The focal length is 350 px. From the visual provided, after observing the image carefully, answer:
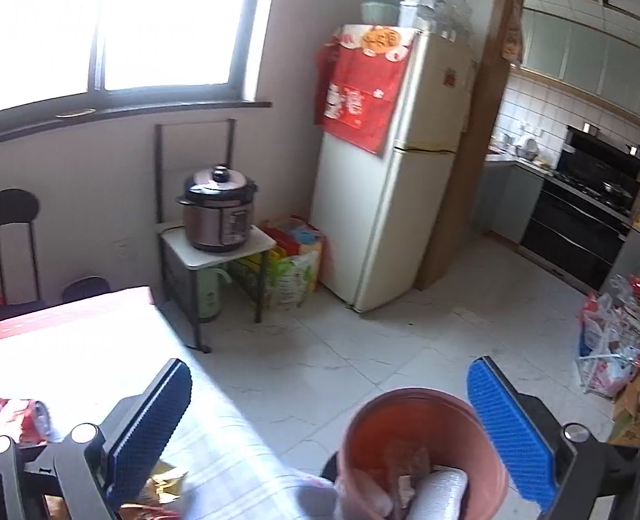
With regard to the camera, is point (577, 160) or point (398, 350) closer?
point (398, 350)

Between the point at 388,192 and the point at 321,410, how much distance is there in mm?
913

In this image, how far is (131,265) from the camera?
138.1cm

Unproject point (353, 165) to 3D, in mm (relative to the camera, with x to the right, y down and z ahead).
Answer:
(148, -423, 1508)

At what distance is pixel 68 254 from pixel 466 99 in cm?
187.5

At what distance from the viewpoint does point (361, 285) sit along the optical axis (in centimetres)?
165.8

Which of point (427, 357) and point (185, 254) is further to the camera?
point (427, 357)

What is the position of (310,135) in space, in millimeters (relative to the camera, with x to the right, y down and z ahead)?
(-51, -646, 1718)

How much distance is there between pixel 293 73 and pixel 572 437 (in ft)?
5.546

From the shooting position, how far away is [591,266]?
2.285 m

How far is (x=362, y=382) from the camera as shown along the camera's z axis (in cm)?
137.5

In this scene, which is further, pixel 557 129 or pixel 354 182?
pixel 557 129

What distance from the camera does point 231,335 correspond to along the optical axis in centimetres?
148.1

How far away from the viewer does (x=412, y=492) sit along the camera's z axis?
18.24 inches

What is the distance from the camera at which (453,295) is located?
205.2cm

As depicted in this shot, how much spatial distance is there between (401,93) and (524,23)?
2441 mm

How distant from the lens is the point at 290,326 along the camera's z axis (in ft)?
5.234

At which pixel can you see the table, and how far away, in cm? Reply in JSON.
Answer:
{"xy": [230, 511], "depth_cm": 27.0}
